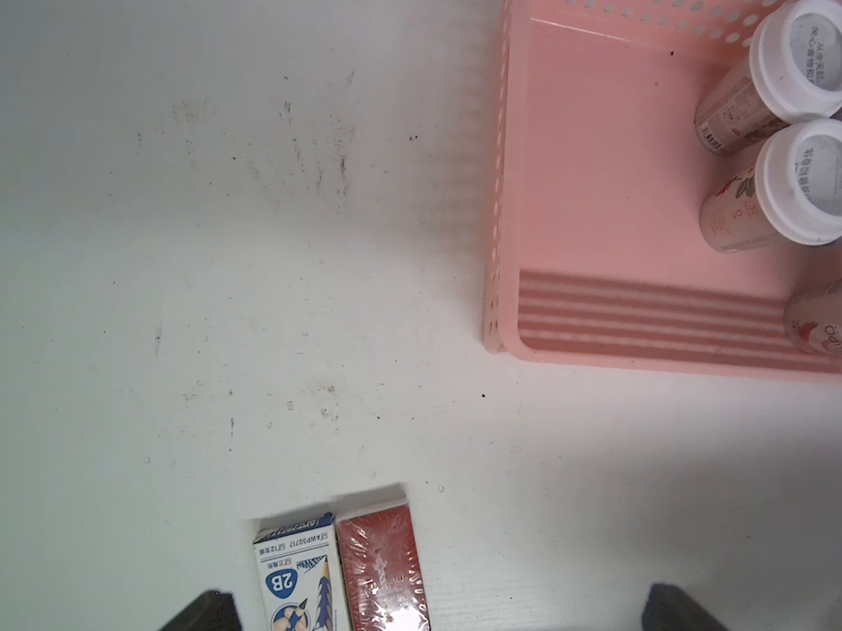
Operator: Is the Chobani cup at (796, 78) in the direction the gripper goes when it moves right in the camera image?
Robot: yes
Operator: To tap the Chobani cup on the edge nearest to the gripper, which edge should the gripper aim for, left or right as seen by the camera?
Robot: left
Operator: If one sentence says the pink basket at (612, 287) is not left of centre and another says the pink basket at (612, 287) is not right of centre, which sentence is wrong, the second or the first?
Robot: the second
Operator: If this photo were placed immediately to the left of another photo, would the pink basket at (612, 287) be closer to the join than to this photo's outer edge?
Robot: yes
